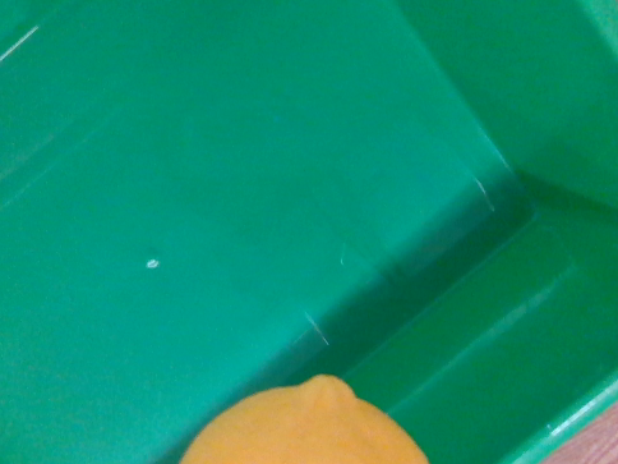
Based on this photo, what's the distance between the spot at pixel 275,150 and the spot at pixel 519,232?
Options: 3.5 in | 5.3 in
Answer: 5.3 in
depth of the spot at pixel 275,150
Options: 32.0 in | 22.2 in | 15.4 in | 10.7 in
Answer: 15.4 in
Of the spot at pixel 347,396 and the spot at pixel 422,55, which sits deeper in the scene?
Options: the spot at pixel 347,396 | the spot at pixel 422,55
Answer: the spot at pixel 422,55
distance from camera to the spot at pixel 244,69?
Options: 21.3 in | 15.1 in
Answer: 15.1 in
